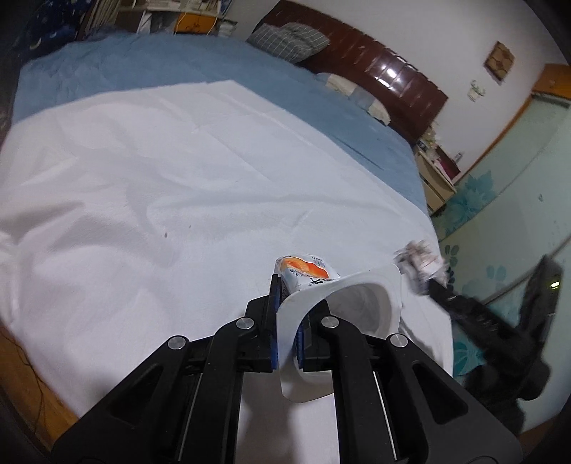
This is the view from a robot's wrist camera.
Q1. From the camera's viewpoint, is pixel (348, 331) closer in than pixel (177, 59)?
(A) No (B) Yes
A1. B

Q2. Which object has the greater depth, pixel (107, 142) or pixel (101, 286)?
(A) pixel (101, 286) (B) pixel (107, 142)
A2. B

Q3. Ranking pixel (193, 226) and pixel (192, 107) by distance from the camera, which comes out farther?
(A) pixel (193, 226) (B) pixel (192, 107)
A3. B

Q4. Measure the straight-line distance from pixel (177, 59) to pixel (348, 331).
(A) 1858 mm (B) 893 mm
A4. B

Q5. Guess how far pixel (288, 333) is from the lens.
(A) 162 mm (B) 83 mm (C) 317 mm
A5. B

Q6. Please estimate how far pixel (101, 286) lies from pixel (192, 107).
(A) 221 mm (B) 375 mm (C) 131 mm
A6. B

Q7. How distant is pixel (288, 333) from pixel (107, 142)?
(A) 298 mm (B) 654 mm
A7. A

